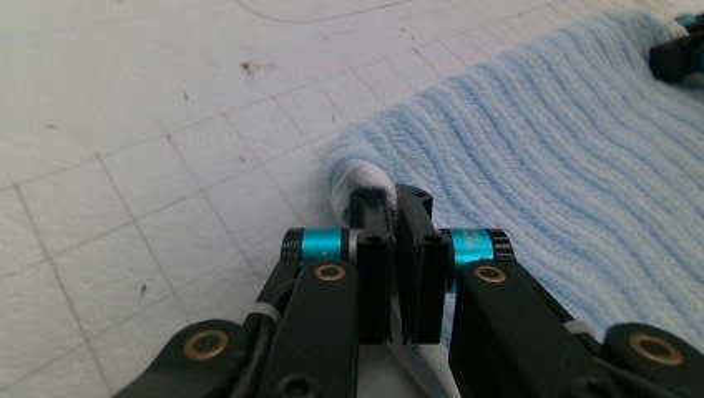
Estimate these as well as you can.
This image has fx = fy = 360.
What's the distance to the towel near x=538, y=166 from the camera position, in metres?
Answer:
The towel near x=538, y=166 sits about 0.149 m away.
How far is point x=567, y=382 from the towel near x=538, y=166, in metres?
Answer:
That's roughly 0.119 m.
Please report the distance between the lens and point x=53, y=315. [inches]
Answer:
Approximately 3.3 in.
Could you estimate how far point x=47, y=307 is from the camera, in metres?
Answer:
It's 0.083 m away.
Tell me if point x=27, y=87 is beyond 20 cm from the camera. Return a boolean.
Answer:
false
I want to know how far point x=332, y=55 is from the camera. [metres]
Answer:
0.156 m.
